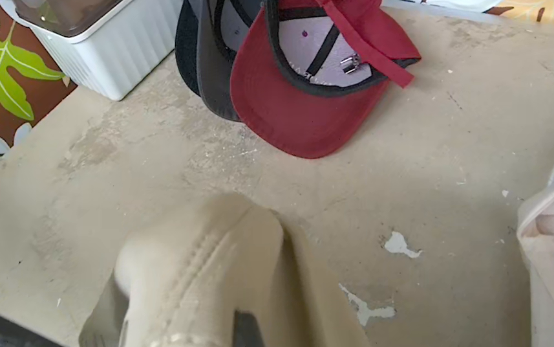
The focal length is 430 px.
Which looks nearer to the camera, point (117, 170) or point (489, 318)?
point (489, 318)

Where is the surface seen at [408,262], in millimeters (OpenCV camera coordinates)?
(116, 71, 434)

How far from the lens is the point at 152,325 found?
0.301 feet

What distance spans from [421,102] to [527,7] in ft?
0.69

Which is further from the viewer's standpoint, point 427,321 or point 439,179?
point 439,179

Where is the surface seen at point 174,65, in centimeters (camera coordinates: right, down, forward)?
(-16.9, -16.4, 67.6)

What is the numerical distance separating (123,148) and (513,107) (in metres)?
0.48

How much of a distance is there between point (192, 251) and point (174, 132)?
0.50 m

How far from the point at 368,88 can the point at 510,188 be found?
0.17m

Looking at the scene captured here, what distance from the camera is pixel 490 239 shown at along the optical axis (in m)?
0.43

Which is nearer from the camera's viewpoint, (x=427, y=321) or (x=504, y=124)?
(x=427, y=321)

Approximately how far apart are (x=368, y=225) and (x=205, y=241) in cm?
36.5

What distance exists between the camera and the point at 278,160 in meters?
0.53

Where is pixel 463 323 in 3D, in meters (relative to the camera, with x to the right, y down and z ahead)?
(0.146, 0.108, 0.399)

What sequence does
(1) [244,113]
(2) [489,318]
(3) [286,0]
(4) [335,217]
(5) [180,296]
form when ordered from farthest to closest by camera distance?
(3) [286,0] > (1) [244,113] > (4) [335,217] > (2) [489,318] > (5) [180,296]

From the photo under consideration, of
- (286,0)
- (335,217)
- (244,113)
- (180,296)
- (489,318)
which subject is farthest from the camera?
(286,0)

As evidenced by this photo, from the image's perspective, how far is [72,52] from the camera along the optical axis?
0.58 meters

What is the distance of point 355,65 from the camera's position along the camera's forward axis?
568mm

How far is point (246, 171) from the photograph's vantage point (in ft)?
1.72

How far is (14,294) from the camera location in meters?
0.49

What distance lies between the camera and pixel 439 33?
0.59 metres

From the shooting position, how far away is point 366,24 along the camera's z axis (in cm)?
53.2

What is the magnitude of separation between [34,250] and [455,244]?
46.6 centimetres
